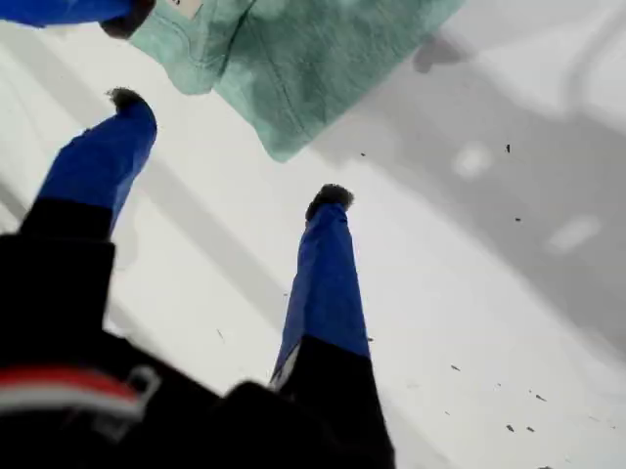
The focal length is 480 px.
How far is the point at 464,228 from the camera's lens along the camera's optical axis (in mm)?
182

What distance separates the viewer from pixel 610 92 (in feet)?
0.454

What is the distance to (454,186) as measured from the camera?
0.575 feet

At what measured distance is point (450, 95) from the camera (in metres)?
0.162

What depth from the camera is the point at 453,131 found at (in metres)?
0.166

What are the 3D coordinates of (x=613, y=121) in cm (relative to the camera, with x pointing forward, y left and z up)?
(14.1, -8.8, 3.3)

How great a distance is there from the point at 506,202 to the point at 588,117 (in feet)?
0.124

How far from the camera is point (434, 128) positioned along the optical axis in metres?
0.169

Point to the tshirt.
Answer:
(292,67)

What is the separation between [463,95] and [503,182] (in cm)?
3.3

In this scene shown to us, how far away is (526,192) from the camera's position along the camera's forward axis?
0.540 ft

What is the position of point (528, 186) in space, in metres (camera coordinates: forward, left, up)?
(0.163, -0.074, 0.016)

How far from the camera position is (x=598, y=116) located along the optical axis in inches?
5.61
